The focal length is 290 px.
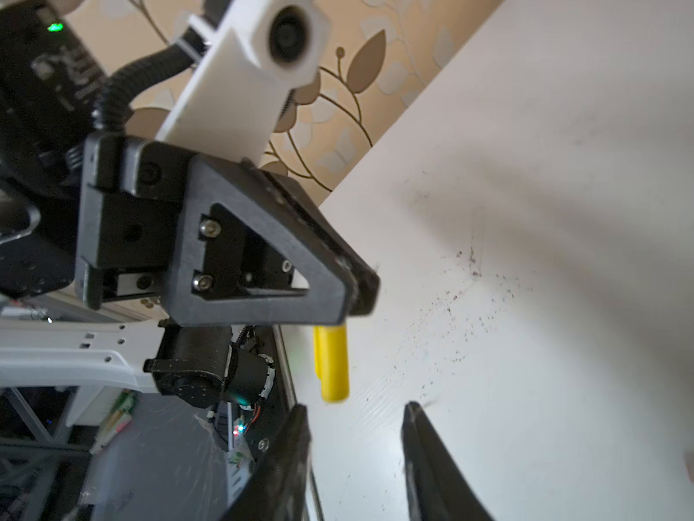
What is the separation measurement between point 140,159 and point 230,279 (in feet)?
0.172

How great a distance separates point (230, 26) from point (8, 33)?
0.080 meters

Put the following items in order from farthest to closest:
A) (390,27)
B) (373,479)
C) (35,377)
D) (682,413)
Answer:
(390,27) > (35,377) > (373,479) > (682,413)

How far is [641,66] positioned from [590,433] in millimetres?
329

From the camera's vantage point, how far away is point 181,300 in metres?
0.126

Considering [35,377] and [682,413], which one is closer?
[682,413]

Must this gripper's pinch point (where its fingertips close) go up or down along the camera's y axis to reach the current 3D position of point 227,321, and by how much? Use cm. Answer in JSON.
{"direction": "up", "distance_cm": 2.7}

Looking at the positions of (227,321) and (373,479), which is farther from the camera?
(373,479)

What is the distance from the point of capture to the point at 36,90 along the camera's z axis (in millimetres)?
114

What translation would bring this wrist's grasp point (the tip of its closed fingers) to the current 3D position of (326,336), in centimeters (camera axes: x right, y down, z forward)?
(-0.8, -2.6, 0.2)

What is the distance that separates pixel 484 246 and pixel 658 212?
128 millimetres

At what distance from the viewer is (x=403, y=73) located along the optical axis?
0.589 meters

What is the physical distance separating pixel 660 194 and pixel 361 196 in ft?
1.117

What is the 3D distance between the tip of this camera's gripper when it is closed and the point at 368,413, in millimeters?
226

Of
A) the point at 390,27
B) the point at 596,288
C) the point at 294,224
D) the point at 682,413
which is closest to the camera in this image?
the point at 294,224

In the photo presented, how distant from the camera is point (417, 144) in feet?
1.473

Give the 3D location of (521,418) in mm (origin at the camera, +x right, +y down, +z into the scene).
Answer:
(131, 111, 220)

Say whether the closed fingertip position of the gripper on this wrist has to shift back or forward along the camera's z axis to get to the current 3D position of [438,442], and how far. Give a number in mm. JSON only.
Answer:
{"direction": "back", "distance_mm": 18}

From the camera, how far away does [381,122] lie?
0.627m

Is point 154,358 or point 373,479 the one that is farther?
point 154,358

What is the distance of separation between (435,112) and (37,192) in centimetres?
47.2

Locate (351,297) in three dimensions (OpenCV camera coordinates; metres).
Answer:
(0.002, 0.010, 0.089)

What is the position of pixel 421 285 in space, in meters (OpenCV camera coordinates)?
(0.085, 0.025, 0.329)

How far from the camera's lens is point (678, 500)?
6.34 inches

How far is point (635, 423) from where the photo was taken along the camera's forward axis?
0.600 feet

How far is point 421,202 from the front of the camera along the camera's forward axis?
38.6 centimetres

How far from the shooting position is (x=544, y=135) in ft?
1.040
